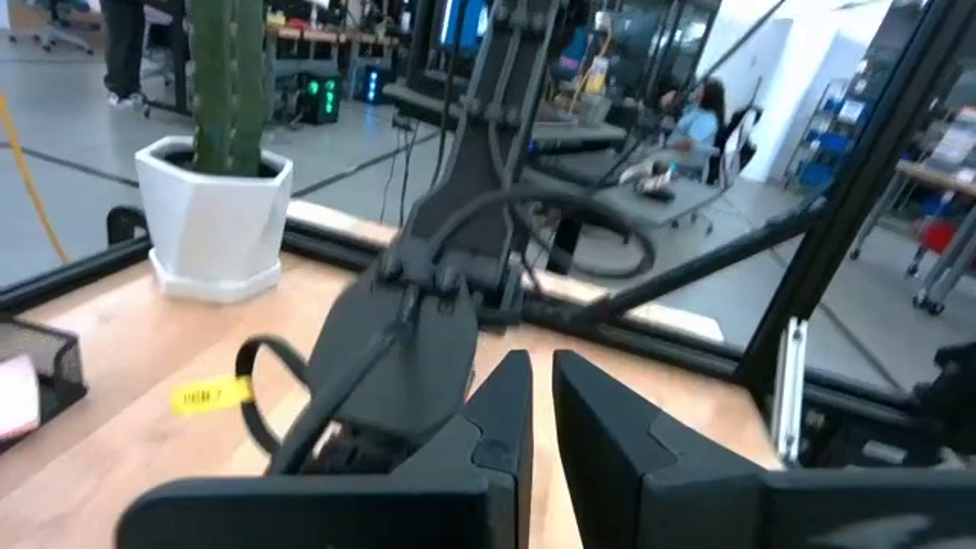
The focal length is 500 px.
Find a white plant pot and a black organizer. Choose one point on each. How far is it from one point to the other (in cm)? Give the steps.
White plant pot: pixel (215, 214), depth ≈ 46.7 cm
Black organizer: pixel (32, 340), depth ≈ 35.9 cm
Offset in the image plane ≈ 13.0 cm
Depth offset = 46.7 − 35.9 = 10.8 cm
Distance = √(offset in the image plane² + depth offset²) = √(13.0² + 10.8²) = 16.9 cm
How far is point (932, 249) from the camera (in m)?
3.948
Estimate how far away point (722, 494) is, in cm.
4.1
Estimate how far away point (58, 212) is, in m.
2.273
